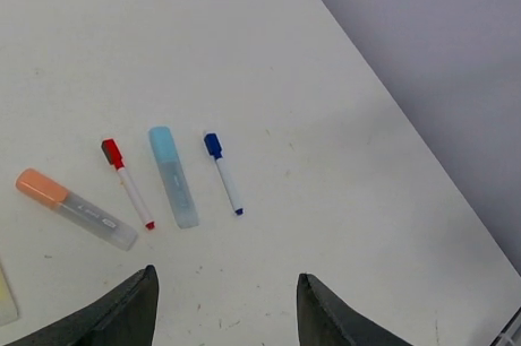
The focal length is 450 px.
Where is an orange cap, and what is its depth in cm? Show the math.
Position in the image: (43, 188)
Edges: (20, 176), (63, 200)
Apparent span = sqrt((63 - 20)**2 + (200 - 176)**2) = 49 px
Actual span ~ 4.4 cm
Distance from the camera = focal length * actual span / apparent span = 450 * 4.4 / 49 = 40.4 cm
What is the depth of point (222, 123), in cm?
55.4
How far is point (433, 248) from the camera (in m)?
0.635
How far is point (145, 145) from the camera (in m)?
0.491
